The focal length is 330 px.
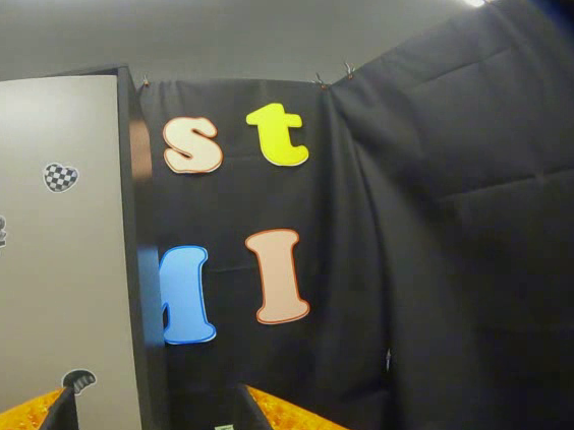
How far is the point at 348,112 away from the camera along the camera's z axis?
1.098m

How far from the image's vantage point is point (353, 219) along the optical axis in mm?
1014

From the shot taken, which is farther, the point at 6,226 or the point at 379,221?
the point at 379,221

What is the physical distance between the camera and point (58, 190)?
351 millimetres

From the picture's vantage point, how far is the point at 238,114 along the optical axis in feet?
3.411

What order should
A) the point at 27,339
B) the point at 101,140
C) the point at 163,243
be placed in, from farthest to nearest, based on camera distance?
the point at 163,243, the point at 101,140, the point at 27,339

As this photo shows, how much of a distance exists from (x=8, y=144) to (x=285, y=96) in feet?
3.170

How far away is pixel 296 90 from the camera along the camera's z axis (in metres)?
1.157

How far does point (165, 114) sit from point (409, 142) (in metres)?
0.742

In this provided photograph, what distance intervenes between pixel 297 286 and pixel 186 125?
25.17 inches

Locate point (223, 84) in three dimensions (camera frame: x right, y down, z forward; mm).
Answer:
(-180, -520, 1063)

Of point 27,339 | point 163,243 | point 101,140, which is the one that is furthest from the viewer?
point 163,243

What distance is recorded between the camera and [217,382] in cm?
77.6

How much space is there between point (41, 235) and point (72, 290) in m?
0.094

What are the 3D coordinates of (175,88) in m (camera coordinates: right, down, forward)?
(-0.332, -0.494, 0.995)

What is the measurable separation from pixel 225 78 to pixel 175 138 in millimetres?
372

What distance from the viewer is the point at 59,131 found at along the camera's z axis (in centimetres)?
36.7

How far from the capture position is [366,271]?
951 millimetres

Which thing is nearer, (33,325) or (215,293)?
(33,325)

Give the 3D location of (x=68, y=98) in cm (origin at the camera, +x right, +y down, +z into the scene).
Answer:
(-29.9, -21.6, 38.3)

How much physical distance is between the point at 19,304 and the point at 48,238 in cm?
10.9

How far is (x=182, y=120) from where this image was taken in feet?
3.132

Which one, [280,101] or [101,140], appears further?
[280,101]
